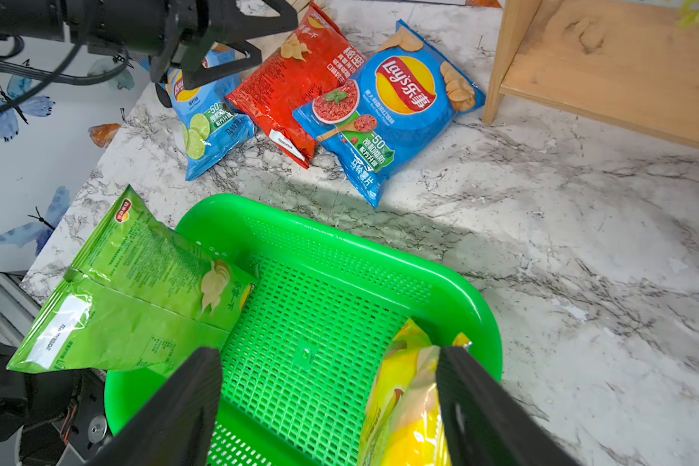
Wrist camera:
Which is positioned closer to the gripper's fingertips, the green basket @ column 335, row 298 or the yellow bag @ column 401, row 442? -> the yellow bag
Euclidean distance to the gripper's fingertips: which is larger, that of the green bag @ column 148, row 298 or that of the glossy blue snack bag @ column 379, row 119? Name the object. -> the glossy blue snack bag
